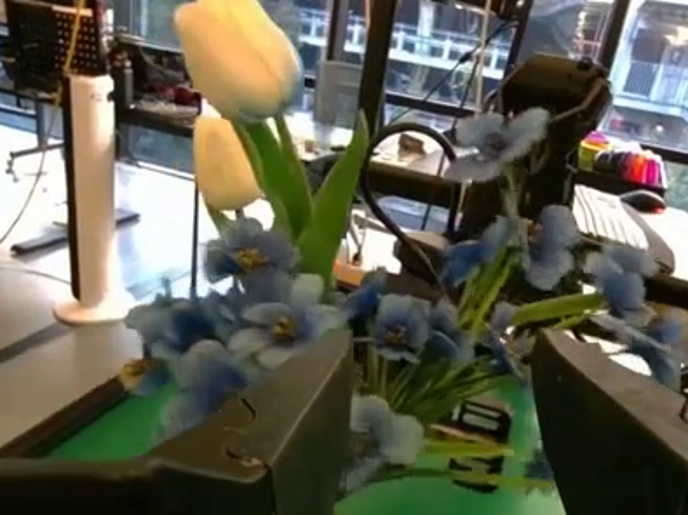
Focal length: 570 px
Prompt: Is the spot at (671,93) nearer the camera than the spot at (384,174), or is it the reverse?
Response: The spot at (384,174).

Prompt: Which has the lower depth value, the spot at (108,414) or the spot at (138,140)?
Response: The spot at (108,414).

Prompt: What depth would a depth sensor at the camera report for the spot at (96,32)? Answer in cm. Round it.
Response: ~226 centimetres.

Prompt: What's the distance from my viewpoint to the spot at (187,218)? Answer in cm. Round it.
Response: ~363 centimetres.

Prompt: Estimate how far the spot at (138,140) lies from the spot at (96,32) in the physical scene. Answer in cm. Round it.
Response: ~171 centimetres.

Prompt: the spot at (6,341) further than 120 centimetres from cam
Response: Yes.

